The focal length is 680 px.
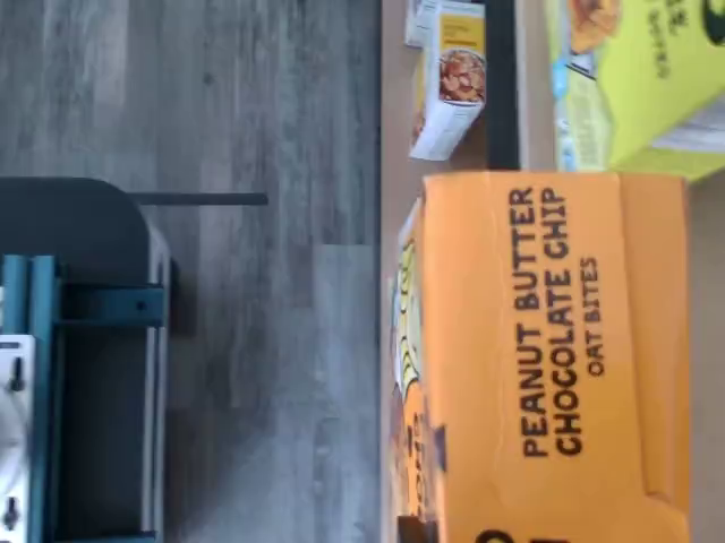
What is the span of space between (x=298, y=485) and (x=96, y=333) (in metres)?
0.430

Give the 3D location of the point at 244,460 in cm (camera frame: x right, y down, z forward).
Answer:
(-18.6, 25.7, 99.3)

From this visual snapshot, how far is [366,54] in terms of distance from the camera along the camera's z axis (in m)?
1.122

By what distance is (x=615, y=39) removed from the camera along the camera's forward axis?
0.283 m

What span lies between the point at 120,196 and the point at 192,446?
0.430 metres

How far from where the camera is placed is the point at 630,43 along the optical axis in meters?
0.272

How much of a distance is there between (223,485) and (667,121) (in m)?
0.873

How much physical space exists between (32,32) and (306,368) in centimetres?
68.5

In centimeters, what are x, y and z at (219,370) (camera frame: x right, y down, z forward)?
(-22.7, 12.8, 101.3)

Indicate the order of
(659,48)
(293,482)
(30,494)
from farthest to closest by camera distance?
(293,482) > (30,494) > (659,48)

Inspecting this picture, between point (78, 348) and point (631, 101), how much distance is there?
0.578 meters

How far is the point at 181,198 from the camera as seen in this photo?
1053 mm

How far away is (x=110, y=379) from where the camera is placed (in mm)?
676

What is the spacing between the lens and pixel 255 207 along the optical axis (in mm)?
1062

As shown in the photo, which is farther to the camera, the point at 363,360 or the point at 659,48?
the point at 363,360

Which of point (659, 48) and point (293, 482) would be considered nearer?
point (659, 48)

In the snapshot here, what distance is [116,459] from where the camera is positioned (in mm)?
663

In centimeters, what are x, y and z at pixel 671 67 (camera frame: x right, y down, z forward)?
(10.8, -7.8, 24.7)

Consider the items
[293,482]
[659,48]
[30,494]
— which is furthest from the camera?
[293,482]

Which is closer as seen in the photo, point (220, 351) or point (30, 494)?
point (30, 494)

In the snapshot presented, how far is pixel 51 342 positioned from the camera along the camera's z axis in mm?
625

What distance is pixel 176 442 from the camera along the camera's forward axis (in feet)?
3.249

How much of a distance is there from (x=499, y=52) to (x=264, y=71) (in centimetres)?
77.9
